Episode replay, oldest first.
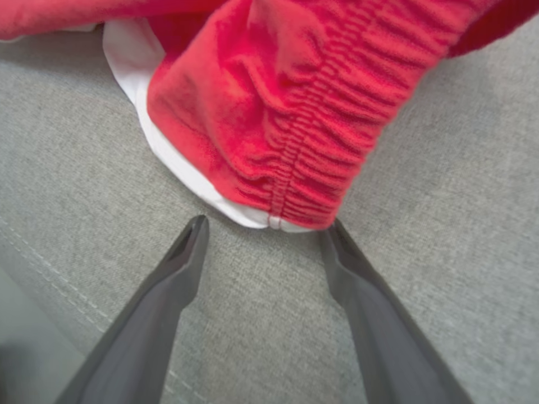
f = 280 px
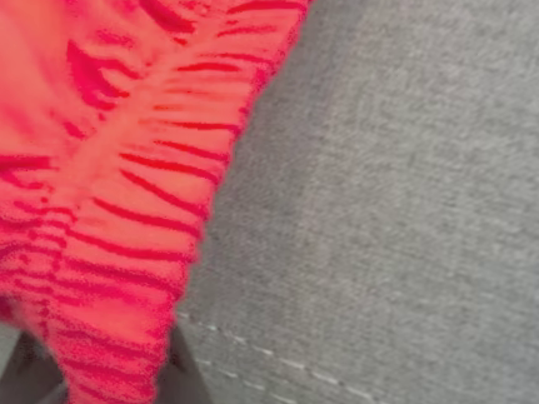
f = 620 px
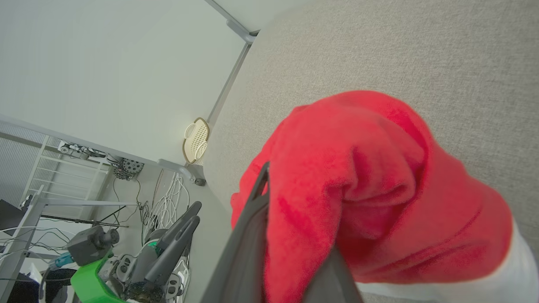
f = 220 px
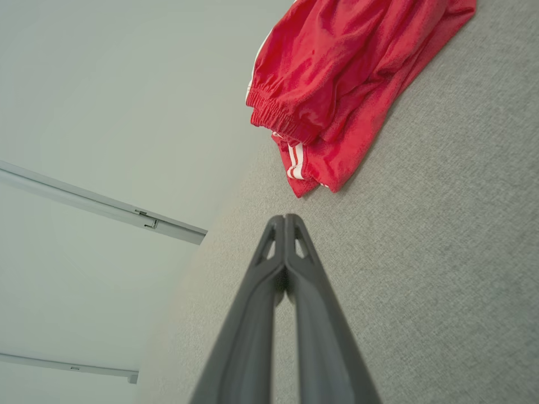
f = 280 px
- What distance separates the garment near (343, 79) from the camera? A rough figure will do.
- 19 centimetres.
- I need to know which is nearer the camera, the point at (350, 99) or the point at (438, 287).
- The point at (438, 287).
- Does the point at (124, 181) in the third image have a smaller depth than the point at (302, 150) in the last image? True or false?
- False.
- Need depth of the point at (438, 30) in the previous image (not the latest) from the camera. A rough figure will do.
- 20 centimetres.
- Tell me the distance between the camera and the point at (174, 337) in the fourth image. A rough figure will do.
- 40 centimetres.
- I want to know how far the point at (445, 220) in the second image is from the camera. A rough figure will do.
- 12 centimetres.
